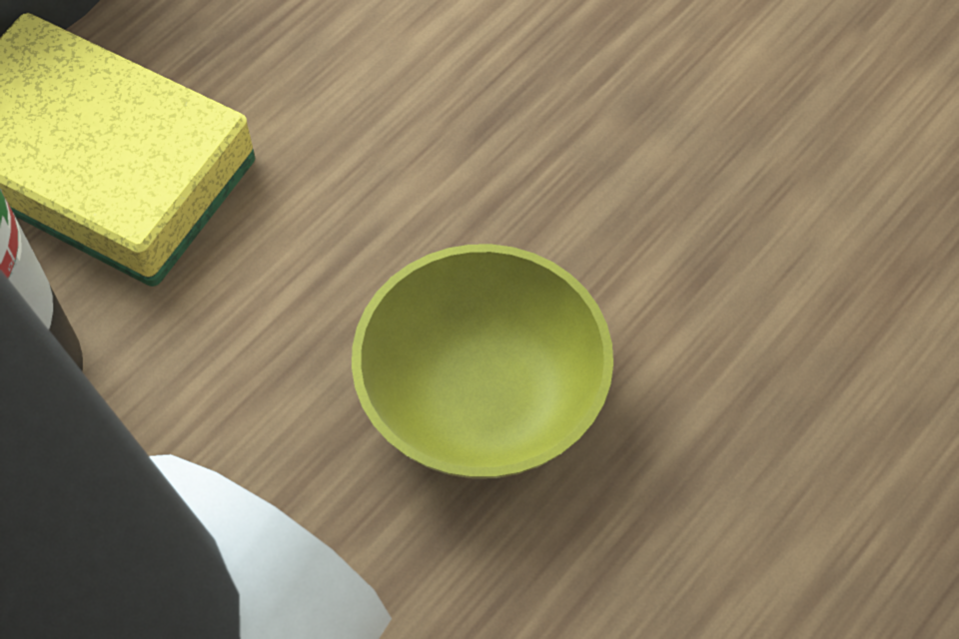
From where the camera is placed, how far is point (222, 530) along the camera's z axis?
29.5cm

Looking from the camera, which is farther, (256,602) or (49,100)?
(49,100)

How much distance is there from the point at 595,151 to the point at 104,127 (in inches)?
6.98

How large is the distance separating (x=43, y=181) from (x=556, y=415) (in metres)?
0.195

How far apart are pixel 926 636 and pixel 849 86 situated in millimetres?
213

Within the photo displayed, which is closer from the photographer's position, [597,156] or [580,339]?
[580,339]

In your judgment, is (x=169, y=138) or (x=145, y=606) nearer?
(x=145, y=606)

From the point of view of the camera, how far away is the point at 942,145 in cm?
54.4

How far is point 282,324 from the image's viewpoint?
509 millimetres

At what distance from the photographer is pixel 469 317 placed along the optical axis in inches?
19.81

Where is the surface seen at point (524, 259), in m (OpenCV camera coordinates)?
(0.015, -0.020, 0.491)

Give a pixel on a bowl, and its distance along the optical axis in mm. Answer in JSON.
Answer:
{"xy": [481, 360], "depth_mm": 498}

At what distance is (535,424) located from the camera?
485 mm

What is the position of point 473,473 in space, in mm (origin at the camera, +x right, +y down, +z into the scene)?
(-2, 48, 453)

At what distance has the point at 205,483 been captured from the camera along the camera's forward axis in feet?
0.985

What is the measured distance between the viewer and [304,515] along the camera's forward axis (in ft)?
1.559

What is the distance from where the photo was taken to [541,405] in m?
0.489

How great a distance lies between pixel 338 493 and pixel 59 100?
0.578 feet
